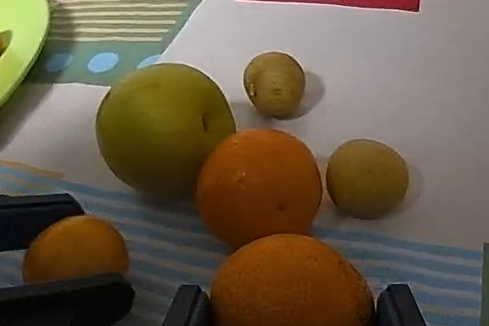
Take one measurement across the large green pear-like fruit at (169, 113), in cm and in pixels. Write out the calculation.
True size: about 4.8 cm
Opposite edges: (125, 184), (198, 69)
Apparent size = sqrt((198 - 125)^2 + (184 - 69)^2) = 136 px
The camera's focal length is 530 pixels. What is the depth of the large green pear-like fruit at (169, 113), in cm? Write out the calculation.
Distance = focal length * true size / apparent size = 530 * 4.8 / 136 = 18.7 cm
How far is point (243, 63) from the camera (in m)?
0.25
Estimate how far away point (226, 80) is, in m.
0.25
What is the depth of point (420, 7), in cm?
27.7
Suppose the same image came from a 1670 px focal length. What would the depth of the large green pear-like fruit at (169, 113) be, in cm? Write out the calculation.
Distance = focal length * true size / apparent size = 1670 * 4.8 / 136 = 58.9 cm
